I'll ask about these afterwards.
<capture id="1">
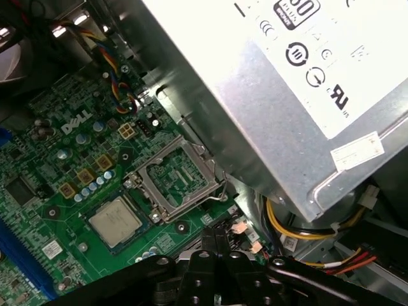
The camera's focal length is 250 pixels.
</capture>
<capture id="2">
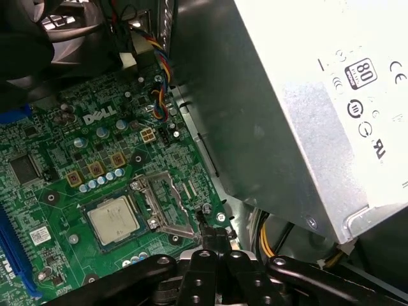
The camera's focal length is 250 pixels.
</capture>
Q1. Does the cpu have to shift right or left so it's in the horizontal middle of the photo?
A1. right

